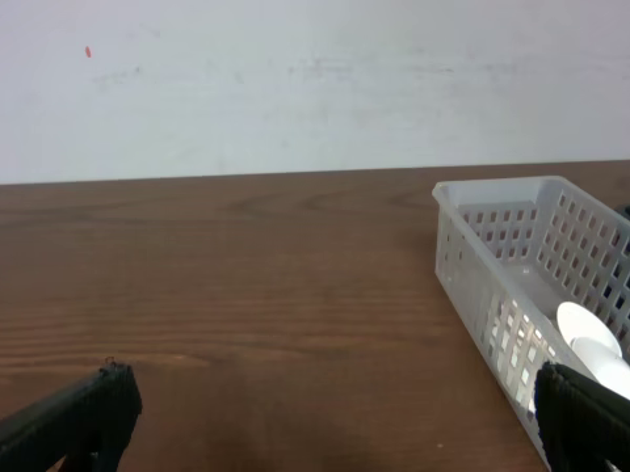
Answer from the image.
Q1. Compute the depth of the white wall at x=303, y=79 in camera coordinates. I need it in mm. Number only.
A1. 545

